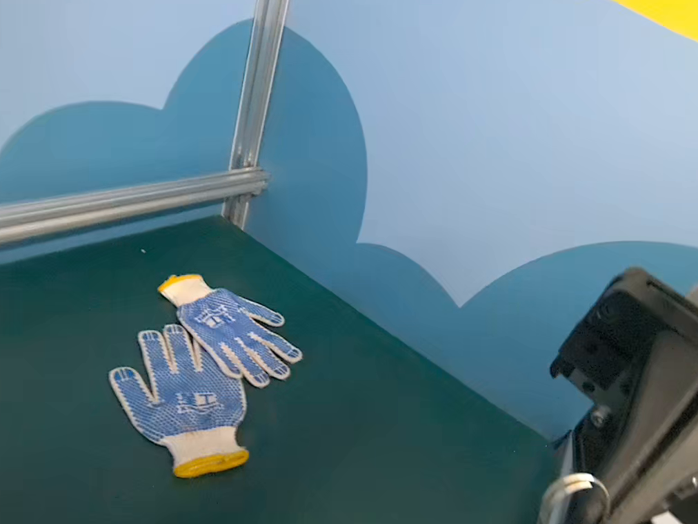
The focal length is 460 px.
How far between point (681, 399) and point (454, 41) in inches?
24.47

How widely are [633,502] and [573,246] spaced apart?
22.82 inches

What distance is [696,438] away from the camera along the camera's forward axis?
5.58 inches

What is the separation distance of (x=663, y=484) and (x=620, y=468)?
13mm

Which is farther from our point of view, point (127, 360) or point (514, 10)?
point (514, 10)

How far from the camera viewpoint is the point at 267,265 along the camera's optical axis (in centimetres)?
82.0

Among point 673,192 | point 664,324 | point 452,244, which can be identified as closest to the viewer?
point 664,324

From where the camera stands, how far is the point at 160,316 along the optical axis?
0.62 meters

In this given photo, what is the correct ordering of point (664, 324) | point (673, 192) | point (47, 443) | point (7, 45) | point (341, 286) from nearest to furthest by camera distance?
1. point (664, 324)
2. point (47, 443)
3. point (7, 45)
4. point (673, 192)
5. point (341, 286)

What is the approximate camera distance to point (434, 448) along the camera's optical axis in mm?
587

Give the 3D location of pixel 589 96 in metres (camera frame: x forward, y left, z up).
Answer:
(0.616, -0.309, 0.190)

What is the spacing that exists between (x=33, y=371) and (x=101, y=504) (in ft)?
0.57

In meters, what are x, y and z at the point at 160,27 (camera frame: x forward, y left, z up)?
(0.658, 0.243, 0.275)

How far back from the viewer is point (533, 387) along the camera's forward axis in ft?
2.37

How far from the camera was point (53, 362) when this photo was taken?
50.9 centimetres

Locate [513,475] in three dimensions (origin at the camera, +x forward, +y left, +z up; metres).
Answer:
(0.593, -0.225, -0.273)

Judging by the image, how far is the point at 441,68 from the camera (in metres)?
0.70

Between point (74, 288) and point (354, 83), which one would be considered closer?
point (74, 288)

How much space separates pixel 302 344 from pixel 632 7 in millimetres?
567

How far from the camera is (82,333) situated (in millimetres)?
556

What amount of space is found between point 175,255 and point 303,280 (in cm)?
21.0

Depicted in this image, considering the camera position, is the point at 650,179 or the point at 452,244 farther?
the point at 452,244

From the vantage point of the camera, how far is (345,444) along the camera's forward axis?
544 mm
